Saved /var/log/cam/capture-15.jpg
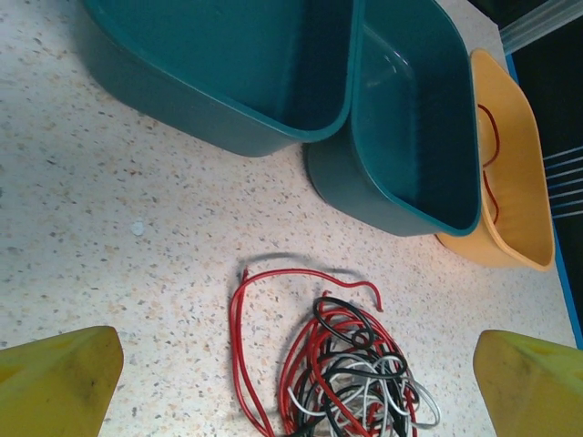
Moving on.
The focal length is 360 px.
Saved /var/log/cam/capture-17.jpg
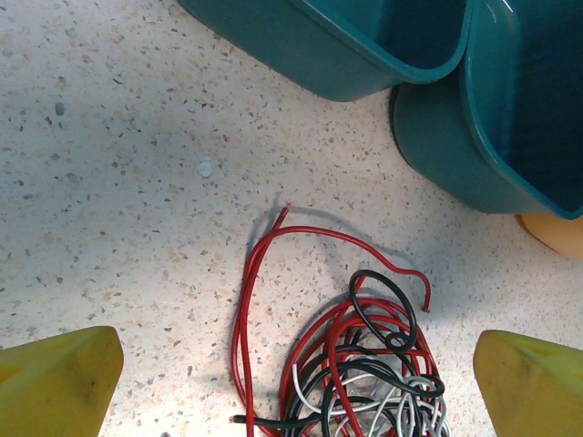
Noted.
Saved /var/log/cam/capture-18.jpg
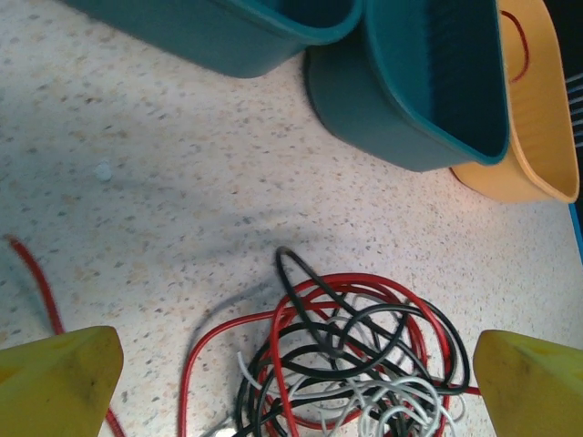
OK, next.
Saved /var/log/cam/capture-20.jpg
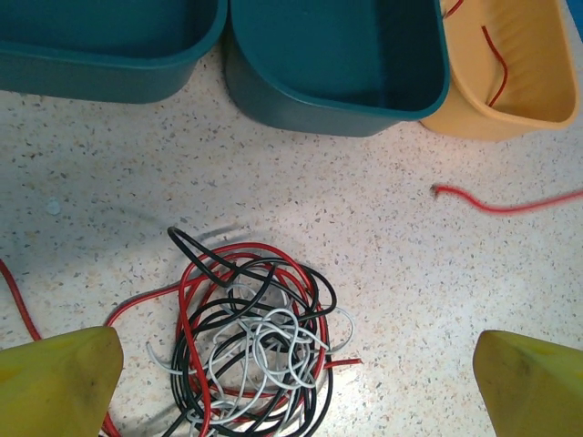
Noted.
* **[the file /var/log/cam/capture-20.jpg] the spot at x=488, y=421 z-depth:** 29.4 centimetres
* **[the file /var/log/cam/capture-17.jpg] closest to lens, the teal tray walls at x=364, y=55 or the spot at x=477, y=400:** The teal tray walls at x=364, y=55
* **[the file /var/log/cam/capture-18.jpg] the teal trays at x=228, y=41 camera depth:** 15.5 centimetres
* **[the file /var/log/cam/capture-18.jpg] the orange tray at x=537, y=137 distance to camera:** 39.7 centimetres
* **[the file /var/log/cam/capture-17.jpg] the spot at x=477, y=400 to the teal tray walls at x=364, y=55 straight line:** 26.7 centimetres
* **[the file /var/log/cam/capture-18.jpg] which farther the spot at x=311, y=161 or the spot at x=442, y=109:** The spot at x=442, y=109
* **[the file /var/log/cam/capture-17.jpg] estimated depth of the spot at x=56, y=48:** 14.4 centimetres
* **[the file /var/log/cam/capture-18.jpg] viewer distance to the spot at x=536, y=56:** 41.6 centimetres
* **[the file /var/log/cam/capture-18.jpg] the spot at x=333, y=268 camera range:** 22.4 centimetres
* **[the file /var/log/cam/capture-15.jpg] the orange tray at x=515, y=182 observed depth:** 45.3 centimetres
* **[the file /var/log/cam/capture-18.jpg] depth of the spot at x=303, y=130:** 22.9 centimetres
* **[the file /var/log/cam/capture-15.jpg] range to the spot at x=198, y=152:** 23.1 centimetres
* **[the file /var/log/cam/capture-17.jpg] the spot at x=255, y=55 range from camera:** 18.4 centimetres
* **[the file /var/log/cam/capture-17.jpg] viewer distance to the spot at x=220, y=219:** 17.5 centimetres
